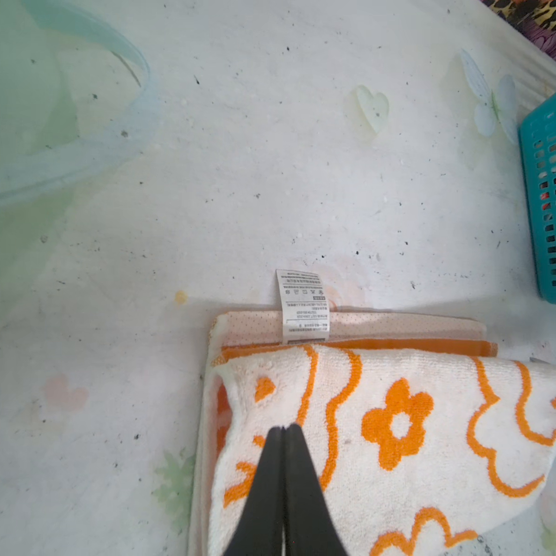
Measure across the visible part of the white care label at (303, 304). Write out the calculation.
Real span ≈ 2.9 cm
Edge pixels: (281, 307), (328, 302)
Apparent span = √((328 − 281)² + (307 − 302)²) = 47 px
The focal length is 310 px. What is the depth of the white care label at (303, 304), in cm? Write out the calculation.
Distance from the camera = focal length × real span ÷ apparent span = 310 × 2.9 ÷ 47 = 19.1 cm
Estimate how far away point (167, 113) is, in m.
0.16
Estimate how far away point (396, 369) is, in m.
0.18
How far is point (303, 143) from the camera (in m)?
0.20
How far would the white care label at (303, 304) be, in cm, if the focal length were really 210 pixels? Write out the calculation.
Distance from the camera = focal length × real span ÷ apparent span = 210 × 2.9 ÷ 47 = 13.0 cm
